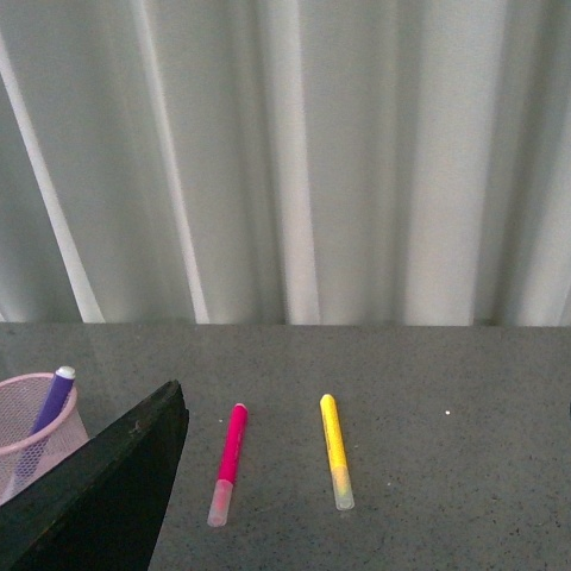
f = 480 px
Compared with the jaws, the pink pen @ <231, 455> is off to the left.
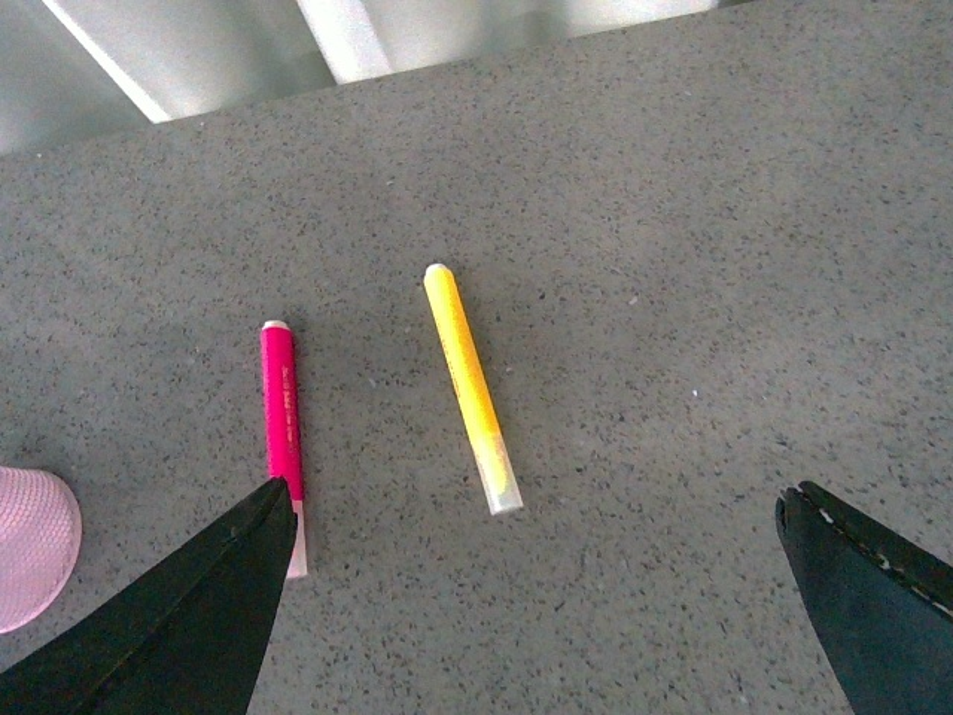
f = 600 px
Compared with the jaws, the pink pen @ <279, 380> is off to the left.
